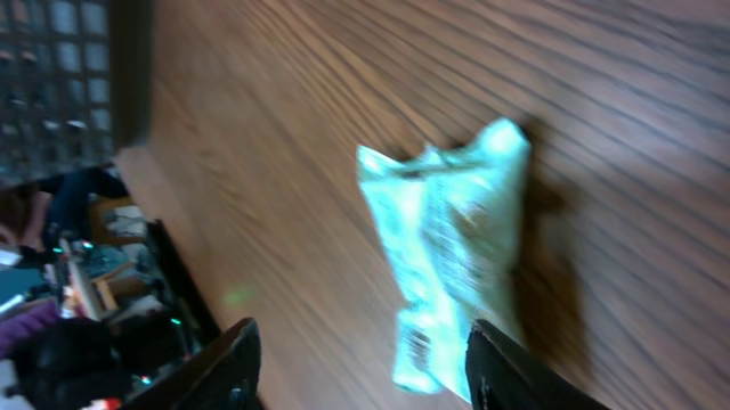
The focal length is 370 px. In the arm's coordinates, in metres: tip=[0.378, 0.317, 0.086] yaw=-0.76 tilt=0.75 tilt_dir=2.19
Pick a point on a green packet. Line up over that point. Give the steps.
Green packet: at (441, 197)
Where the gripper would land: (469, 263)
Error right in the picture: about -0.014 m
Error up in the picture: about 0.023 m
Picture right, in the arm's axes = (cos(yaw), sin(yaw)) = (cos(-0.76), sin(-0.76)) = (0.725, -0.689)
Picture up, in the arm's axes = (-sin(yaw), cos(yaw)) = (0.689, 0.725)
Move = error right * picture right + error up * picture up = -0.014 * (0.725, -0.689) + 0.023 * (0.689, 0.725) = (0.006, 0.026) m
Goal = tip + move = (0.378, 0.317) + (0.006, 0.026) = (0.384, 0.343) m
Distance to move = sqrt(0.006^2 + 0.026^2) = 0.027 m
Already lined up (within 0.02 m)? 0.027 >= 0.02, so no
